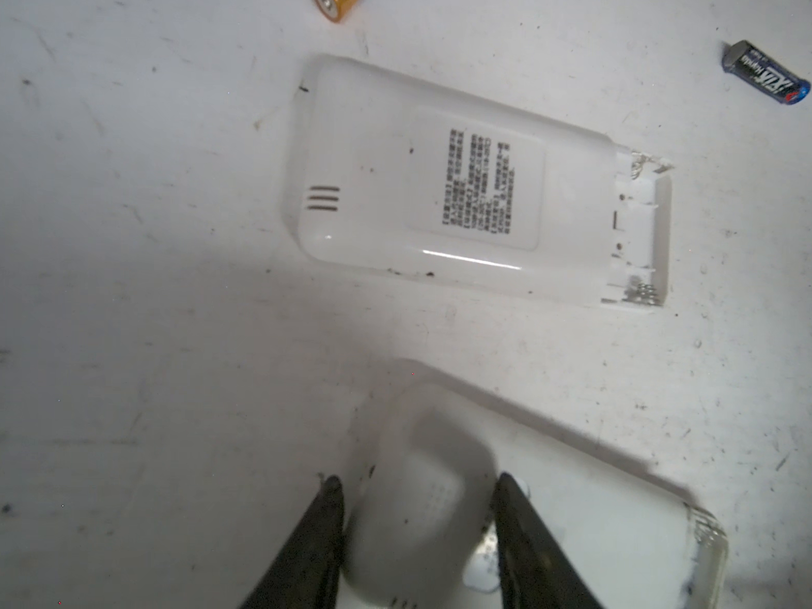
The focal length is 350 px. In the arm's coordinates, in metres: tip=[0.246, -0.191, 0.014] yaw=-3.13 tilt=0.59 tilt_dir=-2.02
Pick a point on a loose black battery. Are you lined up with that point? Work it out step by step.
Loose black battery: pixel (765, 72)
Where the gripper would land: (413, 493)
Error right in the image ≈ 0.160 m
Error up in the image ≈ 0.141 m
Image right, in the arm's axes = (cos(yaw), sin(yaw)) = (cos(-3.13), sin(-3.13)) = (-1.000, -0.012)
Image up, in the arm's axes = (-sin(yaw), cos(yaw)) = (0.012, -1.000)
Move = error right * image right + error up * image up = 0.160 * (-1.000, -0.012) + 0.141 * (0.012, -1.000) = (-0.158, -0.143) m
New position = tip + move = (0.246, -0.191) + (-0.158, -0.143) = (0.088, -0.334) m
Distance to move = sqrt((-0.158)^2 + (-0.143)^2) = 0.213 m
Lined up (within 0.02 m)? 0.213 >= 0.02, so no
